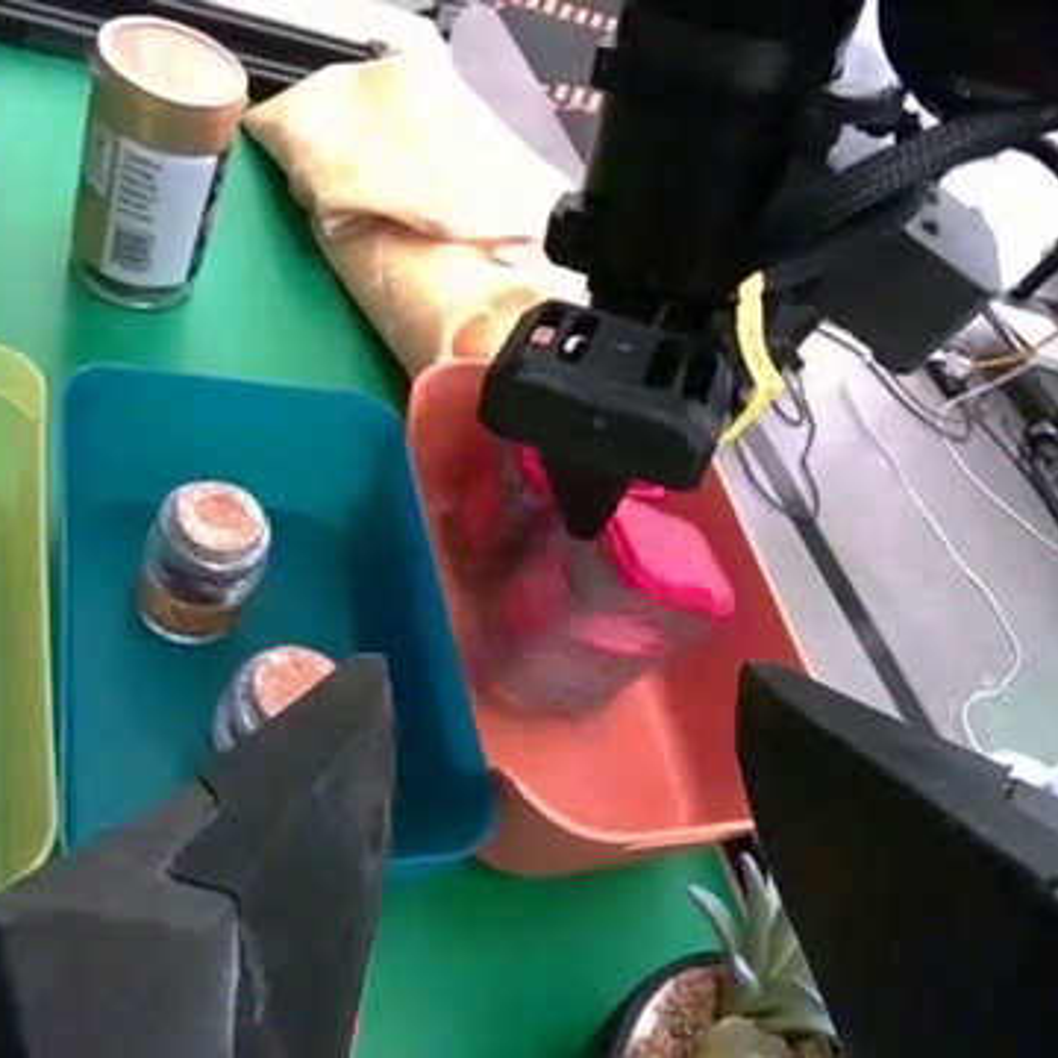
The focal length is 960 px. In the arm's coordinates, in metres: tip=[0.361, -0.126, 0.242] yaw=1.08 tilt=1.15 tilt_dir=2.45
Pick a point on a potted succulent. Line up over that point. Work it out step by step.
Potted succulent: pixel (727, 1003)
Where the gripper would land: below the image
Gap right in the image ≈ 0.141 m
Gap up in the image ≈ 0.030 m
Image right, in the arm's axes = (cos(yaw), sin(yaw)) = (cos(1.08), sin(1.08)) = (0.471, 0.882)
Image up, in the arm's axes = (-sin(yaw), cos(yaw)) = (-0.882, 0.471)
Move = gap right × image right + gap up × image up = 0.141 × (0.471, 0.882) + 0.030 × (-0.882, 0.471) = (0.040, 0.138) m
New position = tip + move = (0.361, -0.126) + (0.040, 0.138) = (0.401, 0.012) m
Length of the move = √(0.040² + 0.138²) = 0.144 m
Lined up already (within 0.02 m)? 0.144 ≥ 0.02, so no
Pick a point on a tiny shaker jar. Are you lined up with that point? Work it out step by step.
Tiny shaker jar: pixel (204, 548)
Where the gripper would land: below the image
Gap right in the image ≈ -0.038 m
Gap up in the image ≈ 0.152 m
Image right, in the arm's axes = (cos(yaw), sin(yaw)) = (cos(1.08), sin(1.08)) = (0.471, 0.882)
Image up, in the arm's axes = (-sin(yaw), cos(yaw)) = (-0.882, 0.471)
Move = gap right × image right + gap up × image up = -0.038 × (0.471, 0.882) + 0.152 × (-0.882, 0.471) = (-0.152, 0.038) m
New position = tip + move = (0.361, -0.126) + (-0.152, 0.038) = (0.209, -0.088) m
Length of the move = √((-0.152)² + 0.038²) = 0.157 m
Lined up (within 0.02 m)? 0.157 ≥ 0.02, so no
